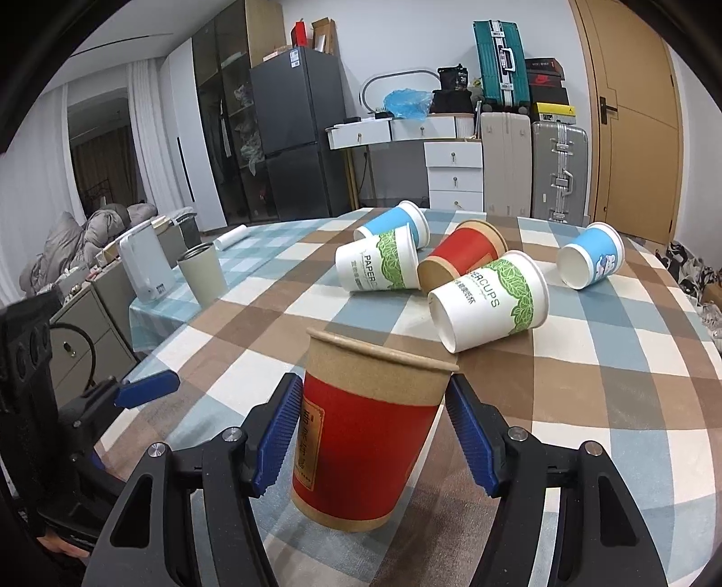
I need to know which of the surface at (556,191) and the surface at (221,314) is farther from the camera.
the surface at (556,191)
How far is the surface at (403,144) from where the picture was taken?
about 1.84 m
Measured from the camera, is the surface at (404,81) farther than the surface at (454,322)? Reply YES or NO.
YES
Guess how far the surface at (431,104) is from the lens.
about 1.36 m
